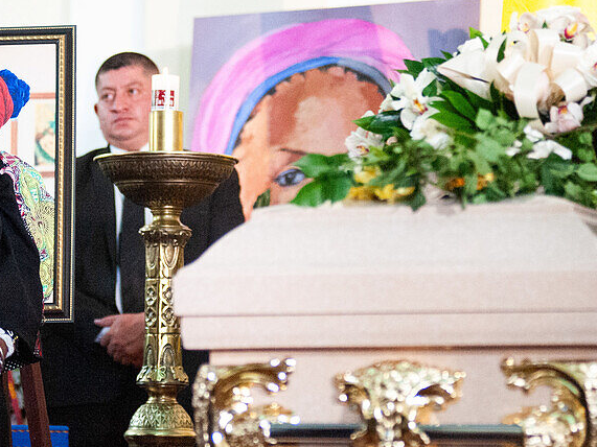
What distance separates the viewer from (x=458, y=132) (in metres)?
3.71

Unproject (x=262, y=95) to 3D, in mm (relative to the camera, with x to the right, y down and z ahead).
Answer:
(-106, -383, 8408)

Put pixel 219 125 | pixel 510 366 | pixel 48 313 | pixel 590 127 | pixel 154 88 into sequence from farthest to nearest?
pixel 219 125 → pixel 48 313 → pixel 154 88 → pixel 590 127 → pixel 510 366

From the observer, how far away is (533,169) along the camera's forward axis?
3.49 metres

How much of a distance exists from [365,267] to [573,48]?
1.08 metres

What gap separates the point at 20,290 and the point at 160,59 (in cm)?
355

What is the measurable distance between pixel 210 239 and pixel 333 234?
4608mm

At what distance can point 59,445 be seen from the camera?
7.89m

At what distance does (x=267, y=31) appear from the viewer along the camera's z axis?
8.40 m

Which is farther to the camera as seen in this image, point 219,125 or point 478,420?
point 219,125

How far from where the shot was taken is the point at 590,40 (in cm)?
419

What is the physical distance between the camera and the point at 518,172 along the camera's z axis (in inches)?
130

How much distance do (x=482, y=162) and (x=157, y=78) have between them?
83.8 inches

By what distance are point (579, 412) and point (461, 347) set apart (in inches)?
6.0

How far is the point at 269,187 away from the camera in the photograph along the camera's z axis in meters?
8.31

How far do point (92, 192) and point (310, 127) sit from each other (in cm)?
69

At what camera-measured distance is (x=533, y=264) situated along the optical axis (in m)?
2.88

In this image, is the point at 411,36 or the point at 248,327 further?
the point at 411,36

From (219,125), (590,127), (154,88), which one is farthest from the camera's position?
(219,125)

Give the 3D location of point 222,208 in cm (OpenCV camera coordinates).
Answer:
(-21, -4, 774)

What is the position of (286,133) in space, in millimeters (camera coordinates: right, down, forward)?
(-34, -269, 8369)

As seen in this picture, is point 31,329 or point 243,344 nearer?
point 243,344

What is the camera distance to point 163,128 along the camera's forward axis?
17.5ft
